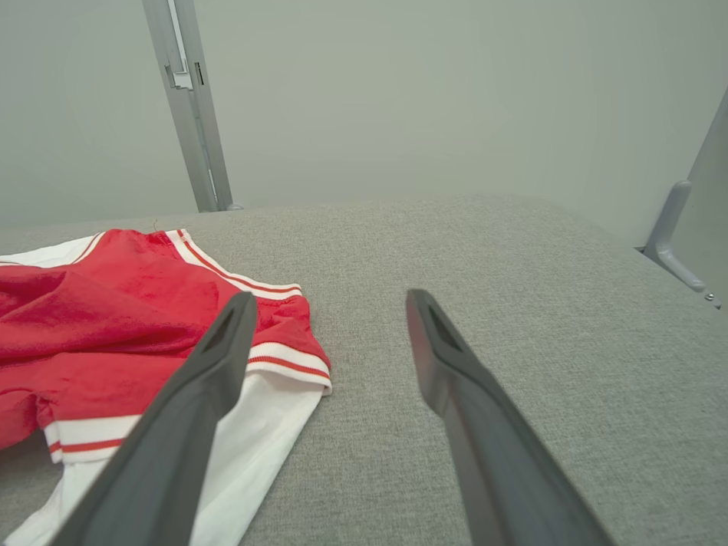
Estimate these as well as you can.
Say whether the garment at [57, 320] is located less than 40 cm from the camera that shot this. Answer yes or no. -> yes
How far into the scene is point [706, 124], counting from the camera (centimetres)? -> 79.6 cm
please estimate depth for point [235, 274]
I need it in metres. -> 0.298 m
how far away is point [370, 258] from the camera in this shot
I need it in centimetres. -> 33.6 cm
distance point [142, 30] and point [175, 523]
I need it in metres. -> 0.736 m
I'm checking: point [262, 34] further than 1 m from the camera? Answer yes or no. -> no
